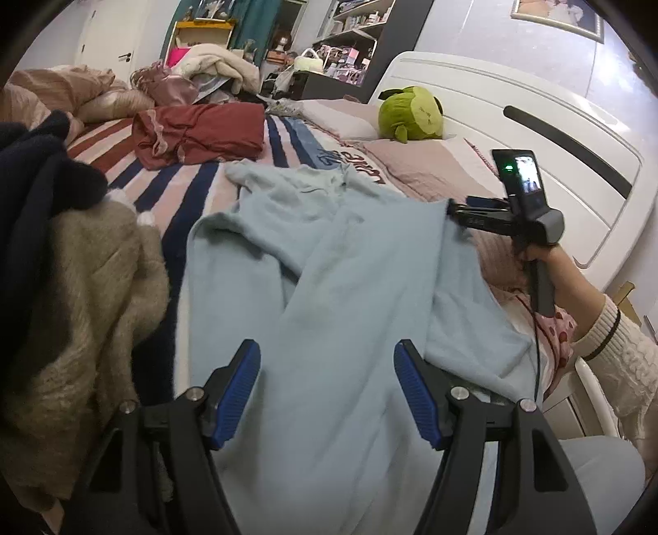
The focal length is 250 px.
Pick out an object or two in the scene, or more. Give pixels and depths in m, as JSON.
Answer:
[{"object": "red garment", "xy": [198, 136], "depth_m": 0.378}, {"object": "light blue garment", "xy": [329, 268], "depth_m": 0.222}]

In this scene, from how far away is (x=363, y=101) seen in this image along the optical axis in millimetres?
1264

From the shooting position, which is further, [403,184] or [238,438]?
[403,184]

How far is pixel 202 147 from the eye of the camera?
388mm

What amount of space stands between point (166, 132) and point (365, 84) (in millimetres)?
1368

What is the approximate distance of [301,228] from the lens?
272mm

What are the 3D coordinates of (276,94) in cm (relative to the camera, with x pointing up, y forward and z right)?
(132.1, 144.0, -36.5)

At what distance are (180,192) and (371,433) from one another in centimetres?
34.4

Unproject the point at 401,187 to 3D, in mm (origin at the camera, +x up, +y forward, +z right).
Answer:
(208, 540, 173)

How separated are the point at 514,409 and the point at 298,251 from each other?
203 mm

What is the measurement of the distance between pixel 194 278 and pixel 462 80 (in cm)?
120.5

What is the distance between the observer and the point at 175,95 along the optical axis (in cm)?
61.9

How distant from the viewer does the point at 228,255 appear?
0.21m

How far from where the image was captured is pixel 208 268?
190 mm

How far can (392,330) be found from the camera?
7.45 inches

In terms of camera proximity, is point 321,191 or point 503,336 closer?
point 503,336

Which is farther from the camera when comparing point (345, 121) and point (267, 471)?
point (345, 121)

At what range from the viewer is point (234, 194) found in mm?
318
